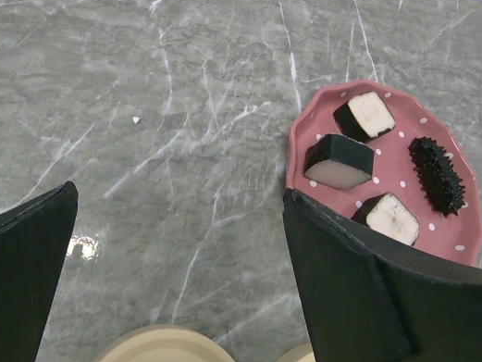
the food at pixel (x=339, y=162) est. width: 2 in
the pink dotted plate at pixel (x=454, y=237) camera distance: 13 in
